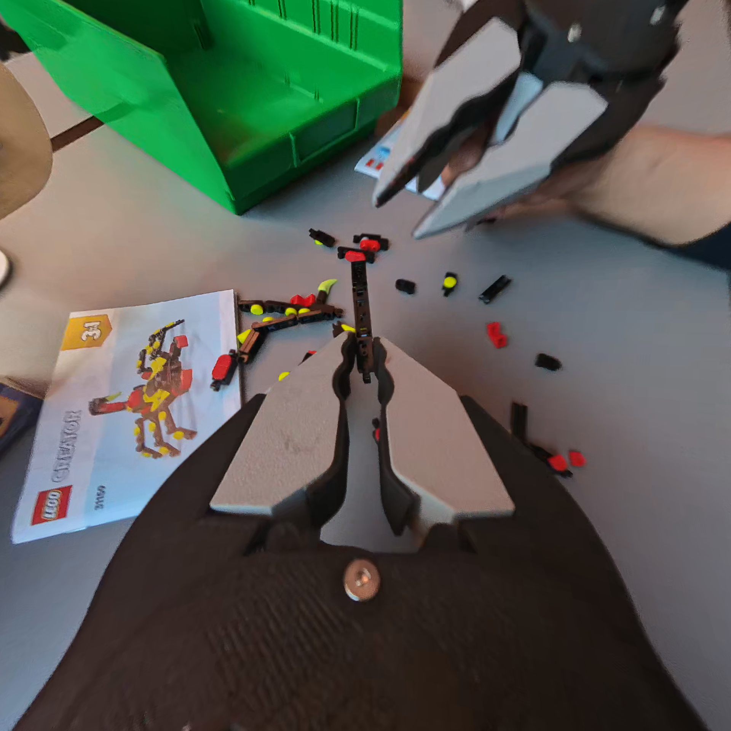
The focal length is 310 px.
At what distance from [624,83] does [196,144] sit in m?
0.238

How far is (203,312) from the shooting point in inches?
8.13

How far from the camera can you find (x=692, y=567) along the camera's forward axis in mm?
160

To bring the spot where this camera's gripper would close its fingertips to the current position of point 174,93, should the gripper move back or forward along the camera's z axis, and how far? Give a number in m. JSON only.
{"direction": "forward", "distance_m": 0.021}

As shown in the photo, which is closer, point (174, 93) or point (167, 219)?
point (174, 93)

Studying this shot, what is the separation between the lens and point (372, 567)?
0.052 metres

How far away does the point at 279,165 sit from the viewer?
23.6 cm

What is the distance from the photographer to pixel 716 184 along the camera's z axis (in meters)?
0.206

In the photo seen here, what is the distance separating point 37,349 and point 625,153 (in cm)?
40.2

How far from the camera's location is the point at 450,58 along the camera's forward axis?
0.139 meters

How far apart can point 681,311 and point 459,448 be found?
28.0 cm

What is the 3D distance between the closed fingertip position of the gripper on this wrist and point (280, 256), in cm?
12.9

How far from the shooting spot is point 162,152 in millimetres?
255

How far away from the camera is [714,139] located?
0.674 ft

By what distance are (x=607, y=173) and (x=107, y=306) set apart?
0.357 meters

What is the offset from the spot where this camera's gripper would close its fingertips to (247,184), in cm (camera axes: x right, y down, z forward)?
(-8.6, -11.7, 7.2)

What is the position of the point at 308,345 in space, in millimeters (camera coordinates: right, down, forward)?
(-38, -13, 205)

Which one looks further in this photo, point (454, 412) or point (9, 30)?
point (9, 30)

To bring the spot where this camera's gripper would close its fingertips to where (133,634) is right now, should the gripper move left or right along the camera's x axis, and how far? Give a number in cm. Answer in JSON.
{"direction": "left", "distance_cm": 3.3}

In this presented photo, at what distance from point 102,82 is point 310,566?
0.359m

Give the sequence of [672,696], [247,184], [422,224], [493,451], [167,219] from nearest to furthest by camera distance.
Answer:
[672,696] → [493,451] → [422,224] → [247,184] → [167,219]

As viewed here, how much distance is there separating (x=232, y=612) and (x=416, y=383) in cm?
7.2

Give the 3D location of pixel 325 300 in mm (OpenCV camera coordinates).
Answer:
(-29, -47, 222)

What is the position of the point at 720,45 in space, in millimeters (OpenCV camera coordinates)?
(492, -444, 425)

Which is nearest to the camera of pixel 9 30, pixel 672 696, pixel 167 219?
pixel 672 696

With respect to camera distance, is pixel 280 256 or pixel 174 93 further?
pixel 280 256

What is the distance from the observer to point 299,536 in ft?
0.193
